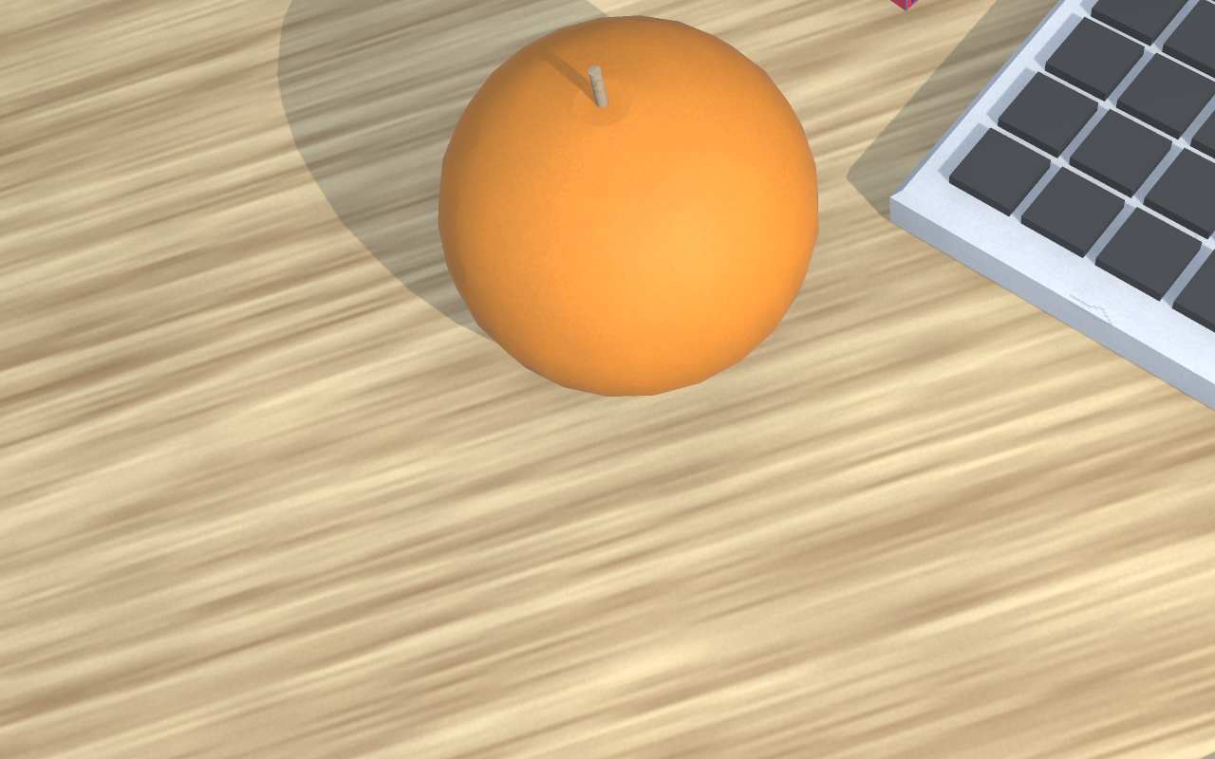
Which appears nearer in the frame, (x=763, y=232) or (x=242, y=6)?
(x=763, y=232)

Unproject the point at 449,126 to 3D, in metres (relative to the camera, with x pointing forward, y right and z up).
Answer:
(0.451, -0.040, 0.064)

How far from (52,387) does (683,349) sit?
6.49 inches

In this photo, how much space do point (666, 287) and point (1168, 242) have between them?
0.379 feet

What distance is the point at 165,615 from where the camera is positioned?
15.69 inches

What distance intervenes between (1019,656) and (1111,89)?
133 mm

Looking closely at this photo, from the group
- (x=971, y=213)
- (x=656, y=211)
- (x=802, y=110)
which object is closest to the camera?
(x=656, y=211)

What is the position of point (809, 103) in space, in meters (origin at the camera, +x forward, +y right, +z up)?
(0.438, 0.049, 0.068)

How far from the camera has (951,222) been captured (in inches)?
15.79

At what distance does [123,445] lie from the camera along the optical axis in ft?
1.381

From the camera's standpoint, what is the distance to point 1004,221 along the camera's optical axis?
1.307ft

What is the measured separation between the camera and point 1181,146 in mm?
401

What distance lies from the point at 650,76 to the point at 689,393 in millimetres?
81

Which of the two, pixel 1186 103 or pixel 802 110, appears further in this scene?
pixel 802 110

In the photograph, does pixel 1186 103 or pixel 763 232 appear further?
pixel 1186 103

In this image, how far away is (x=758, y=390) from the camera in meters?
0.403

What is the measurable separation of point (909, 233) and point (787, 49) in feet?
0.205

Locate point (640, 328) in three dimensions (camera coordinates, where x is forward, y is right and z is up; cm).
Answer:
(35.5, 0.7, 1.0)

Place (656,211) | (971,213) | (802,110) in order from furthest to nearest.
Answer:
(802,110) → (971,213) → (656,211)

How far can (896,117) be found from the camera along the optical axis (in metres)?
0.433

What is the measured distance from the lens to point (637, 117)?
35.1 centimetres

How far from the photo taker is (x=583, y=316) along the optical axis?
35.5 cm

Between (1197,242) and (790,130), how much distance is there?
0.094 m
